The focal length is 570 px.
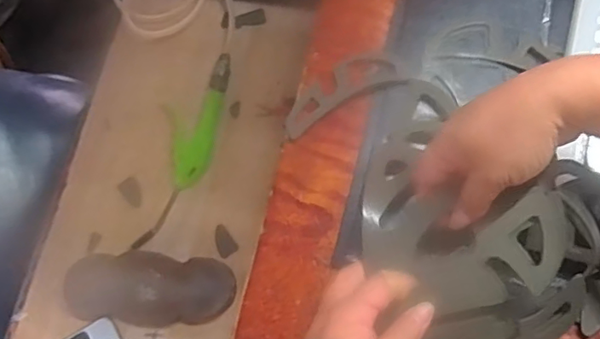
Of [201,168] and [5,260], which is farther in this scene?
[5,260]

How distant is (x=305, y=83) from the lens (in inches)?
19.14

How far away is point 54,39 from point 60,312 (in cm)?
136.6

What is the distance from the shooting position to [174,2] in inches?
33.13

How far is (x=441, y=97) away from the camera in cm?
44.1

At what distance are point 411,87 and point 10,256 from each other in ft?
2.647

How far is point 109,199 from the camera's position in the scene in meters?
0.775

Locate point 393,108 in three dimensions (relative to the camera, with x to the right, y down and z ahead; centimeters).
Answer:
(7.6, -4.9, 45.5)

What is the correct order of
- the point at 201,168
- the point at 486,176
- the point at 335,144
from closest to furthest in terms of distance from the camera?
the point at 486,176 < the point at 335,144 < the point at 201,168

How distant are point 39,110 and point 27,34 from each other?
0.835 metres

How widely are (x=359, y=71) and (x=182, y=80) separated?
400mm

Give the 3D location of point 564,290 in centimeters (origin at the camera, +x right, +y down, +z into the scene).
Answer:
(17.8, 8.1, 36.0)

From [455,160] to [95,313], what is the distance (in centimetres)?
55.4

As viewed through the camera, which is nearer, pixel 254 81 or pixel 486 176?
pixel 486 176

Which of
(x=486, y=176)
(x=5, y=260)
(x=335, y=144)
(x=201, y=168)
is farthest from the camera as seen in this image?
(x=5, y=260)

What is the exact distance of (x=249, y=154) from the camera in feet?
2.492

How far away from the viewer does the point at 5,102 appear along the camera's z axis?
115.7cm

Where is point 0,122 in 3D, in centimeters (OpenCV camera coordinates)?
(-53.7, -8.3, 111.9)

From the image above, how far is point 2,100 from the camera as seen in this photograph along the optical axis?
1160 mm

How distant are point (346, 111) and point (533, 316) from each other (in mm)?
216

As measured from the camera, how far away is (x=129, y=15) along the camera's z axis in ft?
2.695

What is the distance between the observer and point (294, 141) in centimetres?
47.2

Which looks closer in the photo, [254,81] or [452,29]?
[452,29]
